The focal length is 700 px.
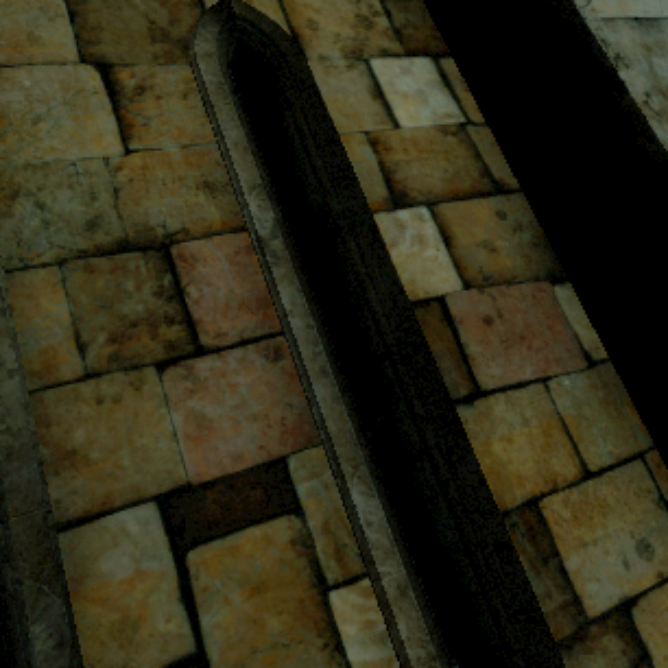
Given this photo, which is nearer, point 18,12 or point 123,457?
point 123,457

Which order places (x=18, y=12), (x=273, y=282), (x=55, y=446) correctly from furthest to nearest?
(x=18, y=12) > (x=273, y=282) > (x=55, y=446)

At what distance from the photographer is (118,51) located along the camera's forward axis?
2.12m

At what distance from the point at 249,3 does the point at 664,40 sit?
4.54ft

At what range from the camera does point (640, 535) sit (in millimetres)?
1922

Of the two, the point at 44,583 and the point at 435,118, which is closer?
the point at 44,583

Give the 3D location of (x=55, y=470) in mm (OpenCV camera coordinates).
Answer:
(-591, 286, 1605)

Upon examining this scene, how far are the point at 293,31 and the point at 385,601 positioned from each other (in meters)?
1.82

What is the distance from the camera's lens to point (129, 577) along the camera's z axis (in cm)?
156

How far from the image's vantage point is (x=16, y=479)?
60.8 inches

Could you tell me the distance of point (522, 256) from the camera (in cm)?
223

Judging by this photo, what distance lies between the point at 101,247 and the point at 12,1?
87cm

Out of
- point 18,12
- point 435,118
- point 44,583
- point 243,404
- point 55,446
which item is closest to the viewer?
point 44,583

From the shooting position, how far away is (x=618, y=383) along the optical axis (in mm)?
2120

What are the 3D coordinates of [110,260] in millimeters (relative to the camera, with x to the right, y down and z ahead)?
(-561, -194, 1836)

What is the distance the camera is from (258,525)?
1.67m

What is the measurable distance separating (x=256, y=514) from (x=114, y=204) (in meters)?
0.89

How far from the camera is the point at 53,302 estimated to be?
5.76ft

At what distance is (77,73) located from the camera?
6.71 ft

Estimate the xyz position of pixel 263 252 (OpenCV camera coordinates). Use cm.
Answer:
(-19, -23, 194)

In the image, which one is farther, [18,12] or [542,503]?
[18,12]

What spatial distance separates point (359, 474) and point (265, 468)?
0.23 m

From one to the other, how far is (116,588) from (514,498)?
0.98 m
